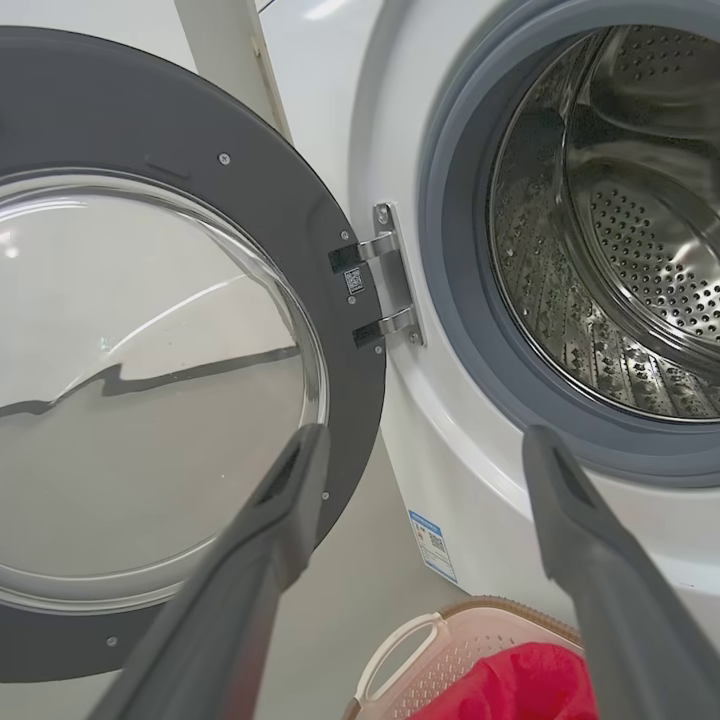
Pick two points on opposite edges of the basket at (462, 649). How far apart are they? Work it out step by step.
Physical size ≈ 17.6 cm
Edge pixels: (356, 689), (549, 617)
Apparent size = √((549 − 356)² + (689 − 617)²) = 206 px
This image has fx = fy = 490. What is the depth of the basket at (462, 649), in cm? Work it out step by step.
Distance = focal length × physical size ÷ apparent size = 490 × 17.6 ÷ 206 = 41.9 cm
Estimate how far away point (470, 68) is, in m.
0.30
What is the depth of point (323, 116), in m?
0.39
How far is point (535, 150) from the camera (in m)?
0.53
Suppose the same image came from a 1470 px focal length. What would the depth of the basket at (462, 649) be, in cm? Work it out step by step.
Distance = focal length × physical size ÷ apparent size = 1470 × 17.6 ÷ 206 = 125.6 cm
